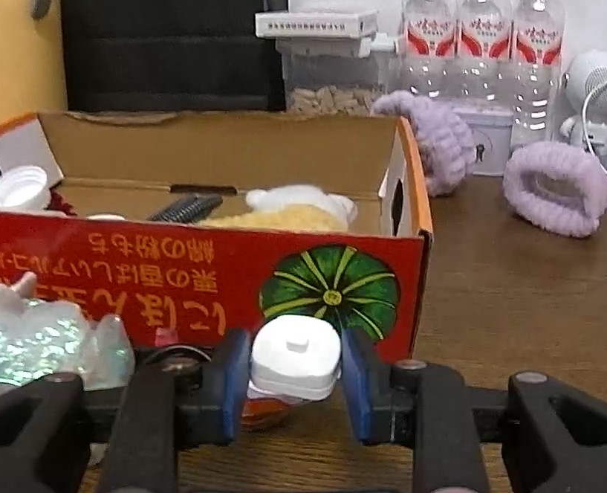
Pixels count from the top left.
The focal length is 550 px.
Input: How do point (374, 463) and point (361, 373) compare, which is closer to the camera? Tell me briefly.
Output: Point (361, 373) is closer to the camera.
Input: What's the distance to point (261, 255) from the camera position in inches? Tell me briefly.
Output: That's 8.8in.
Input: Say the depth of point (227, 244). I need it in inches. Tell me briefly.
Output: Somewhere near 8.8in.
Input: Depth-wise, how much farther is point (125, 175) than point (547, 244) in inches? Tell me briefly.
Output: Close to 3.5in.
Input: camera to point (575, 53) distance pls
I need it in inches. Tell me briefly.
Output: I'd say 22.4in.
